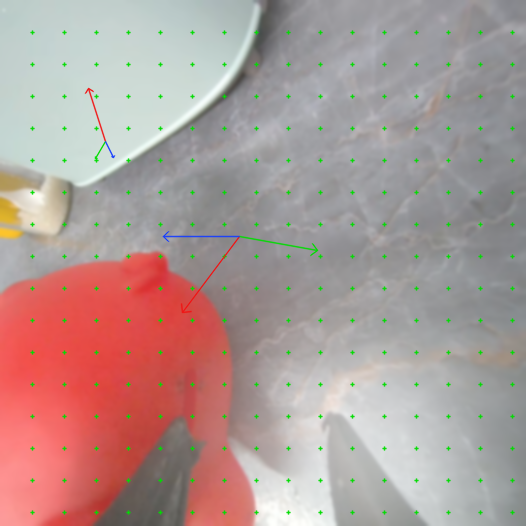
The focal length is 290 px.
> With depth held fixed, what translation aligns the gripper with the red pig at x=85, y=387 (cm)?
Left by 5.3cm and up by 1.6cm
